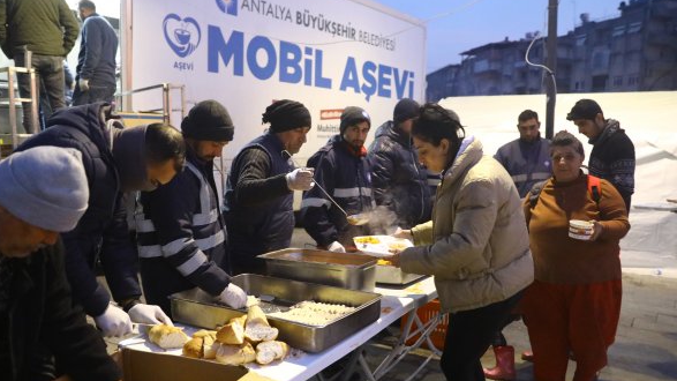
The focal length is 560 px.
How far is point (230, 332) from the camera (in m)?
2.04
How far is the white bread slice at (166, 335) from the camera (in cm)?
217.0
